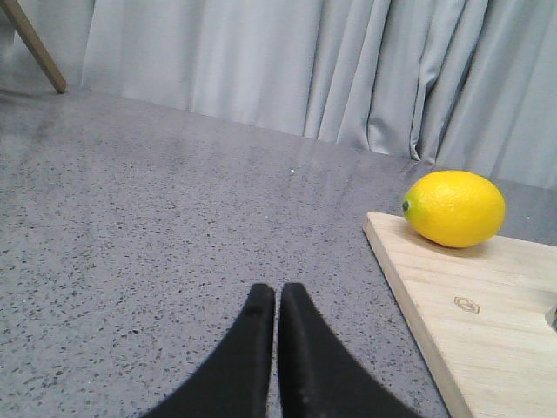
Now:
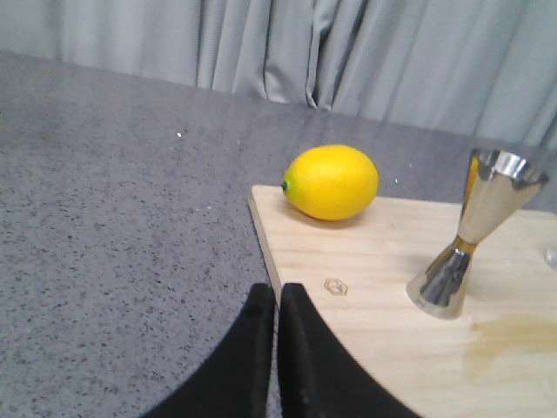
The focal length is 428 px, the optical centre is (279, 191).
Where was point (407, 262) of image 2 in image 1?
[542, 295]
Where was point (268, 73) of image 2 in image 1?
[372, 125]
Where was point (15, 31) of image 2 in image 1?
[157, 85]
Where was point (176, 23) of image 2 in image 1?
[291, 79]
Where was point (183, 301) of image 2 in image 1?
hidden
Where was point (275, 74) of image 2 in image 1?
[379, 126]
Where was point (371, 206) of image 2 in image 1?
[492, 243]
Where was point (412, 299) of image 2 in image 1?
[551, 328]
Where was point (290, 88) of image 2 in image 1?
[393, 140]
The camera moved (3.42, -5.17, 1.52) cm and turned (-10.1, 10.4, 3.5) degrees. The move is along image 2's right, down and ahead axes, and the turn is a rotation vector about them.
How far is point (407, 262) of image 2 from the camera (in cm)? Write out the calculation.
Same point in image 1: (542, 295)
Lens distortion: small
Corrected for the turn = (542, 295) rotated by (10.1, -10.4, -3.5) degrees = (443, 200)
Disparity in y = 200 - 262 = -62 px
Pixels from centre = 200 - 191 = 9 px
Depth = (focal length * move down - pixels from centre * move ahead) / disparity = (428 * (-5.17) - 9 * 1.52) / (-62) = (-2212.76 - 13.68) / (-62) = -2226.44 / (-62) = 35.9 cm
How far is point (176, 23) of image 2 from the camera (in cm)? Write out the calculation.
Same point in image 1: (291, 79)
Lens distortion: small
Corrected for the turn = (291, 79) rotated by (10.1, -10.4, -3.5) degrees = (201, -7)
Disparity in y = -7 - 23 = -30 px
Pixels from centre = -7 - 191 = -198 px
Depth = (focal length * move down - pixels from centre * move ahead) / disparity = (428 * (-5.17) - (-198) * 1.52) / (-30) = (-2212.76 - (-300.96)) / (-30) = -1911.8 / (-30) = 63.7 cm
